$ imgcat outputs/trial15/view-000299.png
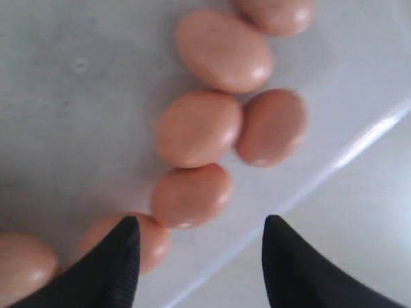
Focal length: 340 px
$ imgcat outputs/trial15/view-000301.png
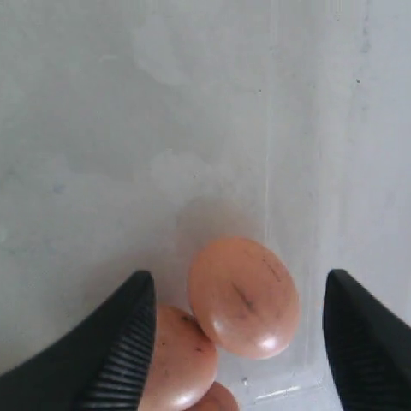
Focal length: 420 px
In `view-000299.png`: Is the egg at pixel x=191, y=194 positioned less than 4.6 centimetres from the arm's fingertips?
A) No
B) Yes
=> A)
